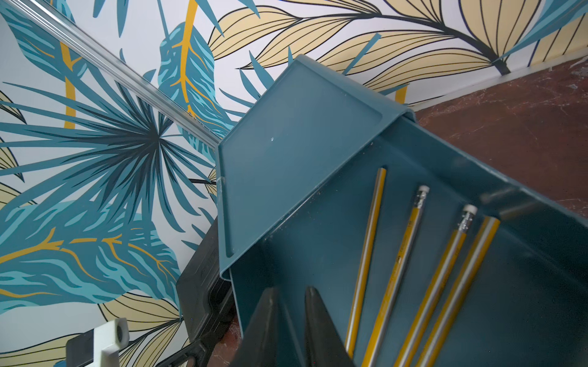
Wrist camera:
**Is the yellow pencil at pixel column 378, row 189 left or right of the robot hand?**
Right.

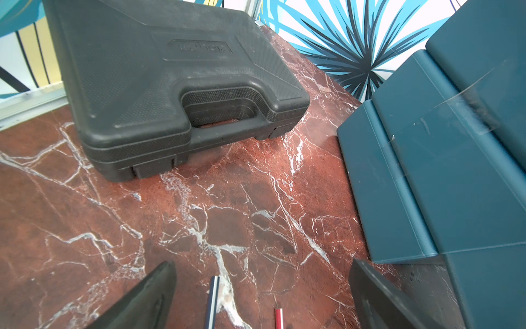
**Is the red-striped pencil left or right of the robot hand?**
Right.

